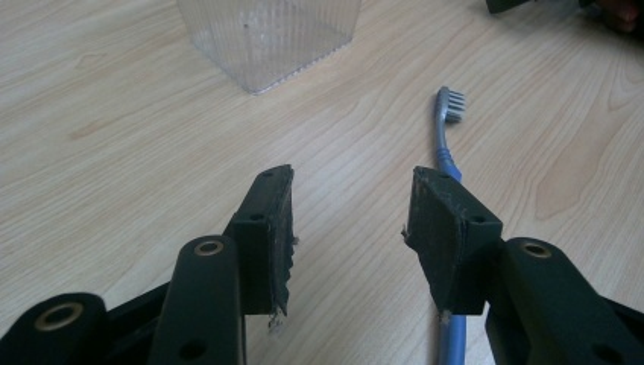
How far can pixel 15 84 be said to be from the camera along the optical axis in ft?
0.689

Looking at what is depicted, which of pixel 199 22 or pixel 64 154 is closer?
pixel 64 154

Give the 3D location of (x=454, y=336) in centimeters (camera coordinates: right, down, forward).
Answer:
(5.8, 6.7, 14.3)

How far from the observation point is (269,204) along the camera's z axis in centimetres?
8.2

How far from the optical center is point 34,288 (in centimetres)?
14.8

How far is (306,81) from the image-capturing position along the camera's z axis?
0.231 m

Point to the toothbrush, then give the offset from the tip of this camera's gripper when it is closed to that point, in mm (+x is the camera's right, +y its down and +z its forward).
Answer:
(442, 152), offset (63, -25, 83)

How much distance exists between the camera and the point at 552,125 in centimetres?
22.7

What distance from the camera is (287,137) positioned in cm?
20.4

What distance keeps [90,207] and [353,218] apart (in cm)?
13.7

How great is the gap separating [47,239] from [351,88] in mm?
194

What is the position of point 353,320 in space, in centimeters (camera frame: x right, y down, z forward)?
(1.4, 6.3, 15.1)

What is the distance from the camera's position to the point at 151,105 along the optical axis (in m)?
0.209

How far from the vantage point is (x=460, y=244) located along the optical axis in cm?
7.4

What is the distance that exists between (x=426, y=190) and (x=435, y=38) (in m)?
0.225

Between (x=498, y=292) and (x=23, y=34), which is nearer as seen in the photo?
(x=498, y=292)

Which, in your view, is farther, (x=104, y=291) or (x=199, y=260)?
(x=104, y=291)

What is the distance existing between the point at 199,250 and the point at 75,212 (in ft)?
0.460
